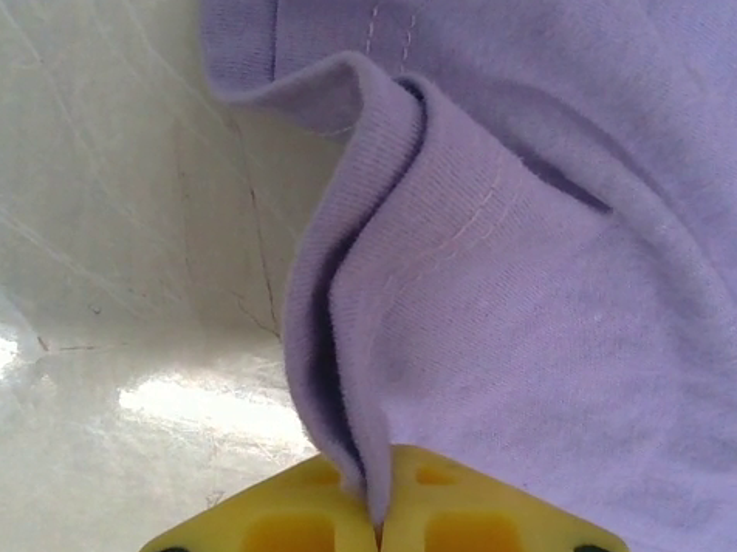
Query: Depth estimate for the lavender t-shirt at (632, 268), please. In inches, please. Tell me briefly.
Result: The depth is 4.8 inches.
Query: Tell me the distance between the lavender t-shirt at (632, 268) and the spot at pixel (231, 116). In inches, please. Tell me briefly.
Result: Approximately 3.3 inches.
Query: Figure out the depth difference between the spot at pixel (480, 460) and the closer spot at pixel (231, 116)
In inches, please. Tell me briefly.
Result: Looks like 1.2 inches.
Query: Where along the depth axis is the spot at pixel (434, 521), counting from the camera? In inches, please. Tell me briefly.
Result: It's 2.8 inches away.
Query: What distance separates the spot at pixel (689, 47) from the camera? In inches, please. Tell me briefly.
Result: Around 4.4 inches.
